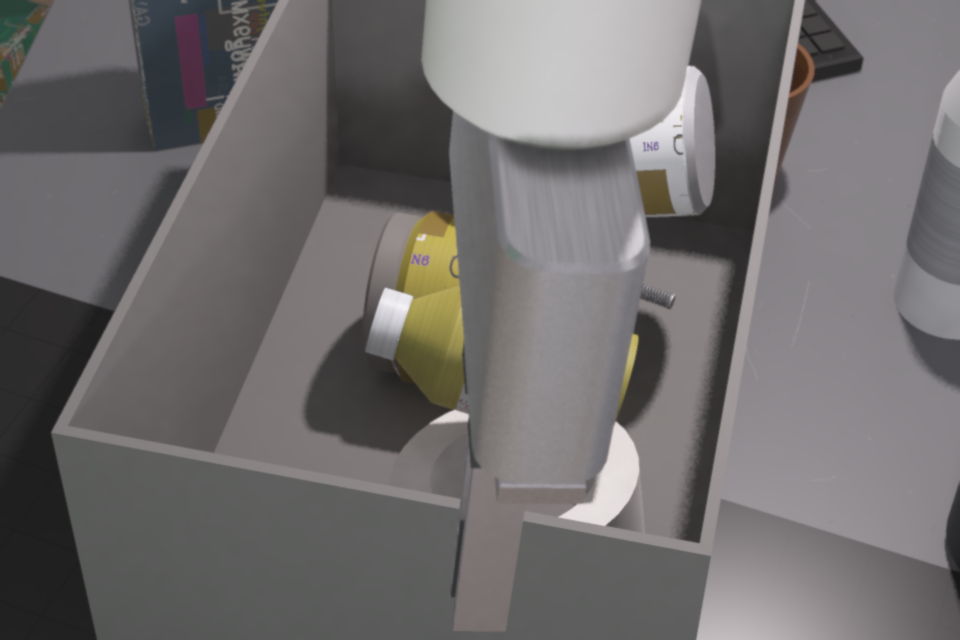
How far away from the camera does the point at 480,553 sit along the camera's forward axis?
0.459 metres

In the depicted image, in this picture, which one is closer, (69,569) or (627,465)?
(627,465)

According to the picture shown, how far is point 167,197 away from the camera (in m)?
1.070

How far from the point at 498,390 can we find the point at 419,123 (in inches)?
28.18

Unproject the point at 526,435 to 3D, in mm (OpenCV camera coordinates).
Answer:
(9, 23, 355)

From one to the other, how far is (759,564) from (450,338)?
211 millimetres

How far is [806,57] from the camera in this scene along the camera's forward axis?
104.1cm

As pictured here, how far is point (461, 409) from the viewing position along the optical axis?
2.635ft

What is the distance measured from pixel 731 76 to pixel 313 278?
0.841 ft

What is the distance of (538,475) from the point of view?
0.364 metres

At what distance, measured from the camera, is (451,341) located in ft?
2.575

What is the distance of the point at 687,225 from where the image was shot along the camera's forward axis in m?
1.055

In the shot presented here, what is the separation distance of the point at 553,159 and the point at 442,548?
1.247ft

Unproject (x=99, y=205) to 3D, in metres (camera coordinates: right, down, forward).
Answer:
(-0.223, -0.067, 1.063)

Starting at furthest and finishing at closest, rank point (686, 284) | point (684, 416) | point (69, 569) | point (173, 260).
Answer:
point (686, 284) → point (684, 416) → point (69, 569) → point (173, 260)

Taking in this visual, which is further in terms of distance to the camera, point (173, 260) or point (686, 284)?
point (686, 284)

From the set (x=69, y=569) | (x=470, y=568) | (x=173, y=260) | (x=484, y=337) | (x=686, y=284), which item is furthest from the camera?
(x=686, y=284)

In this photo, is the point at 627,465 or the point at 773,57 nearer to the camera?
the point at 627,465

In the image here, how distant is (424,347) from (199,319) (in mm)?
130

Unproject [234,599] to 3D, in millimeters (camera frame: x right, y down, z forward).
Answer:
(-103, 117, 763)

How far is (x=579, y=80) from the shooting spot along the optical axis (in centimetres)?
33.5

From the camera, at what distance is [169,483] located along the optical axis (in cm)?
71.7

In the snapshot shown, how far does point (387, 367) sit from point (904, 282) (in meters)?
0.293
